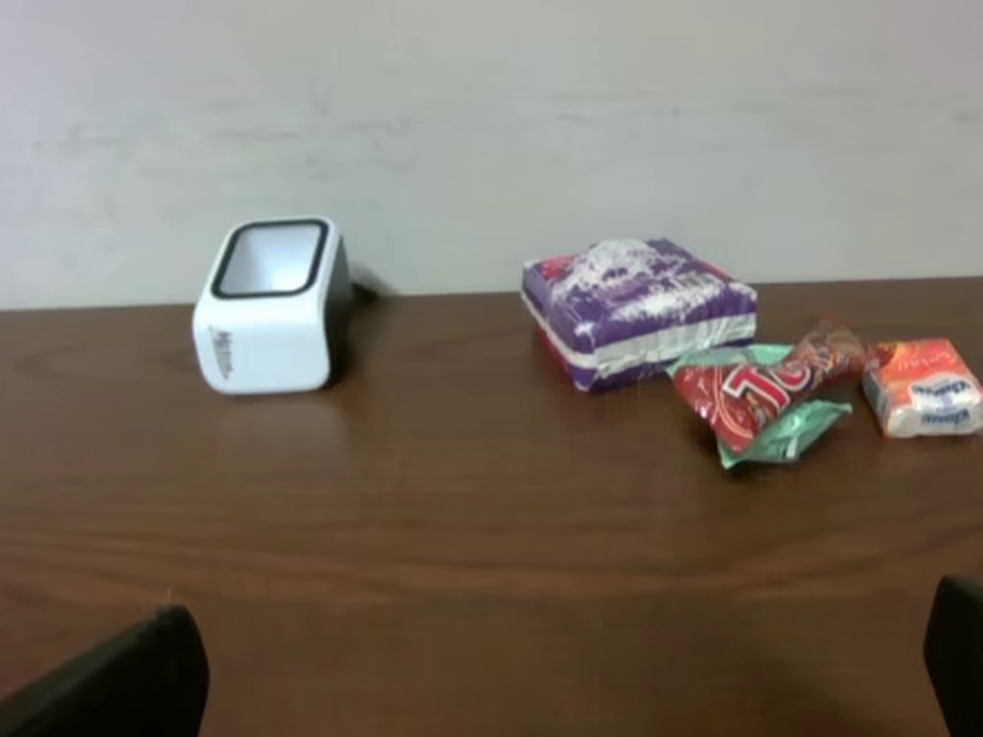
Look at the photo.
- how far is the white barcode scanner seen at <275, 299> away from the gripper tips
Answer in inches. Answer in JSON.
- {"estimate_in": 16.9}
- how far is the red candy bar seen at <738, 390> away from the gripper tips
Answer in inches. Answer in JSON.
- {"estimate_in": 10.7}
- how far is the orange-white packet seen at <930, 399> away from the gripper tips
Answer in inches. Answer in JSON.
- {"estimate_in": 14.6}
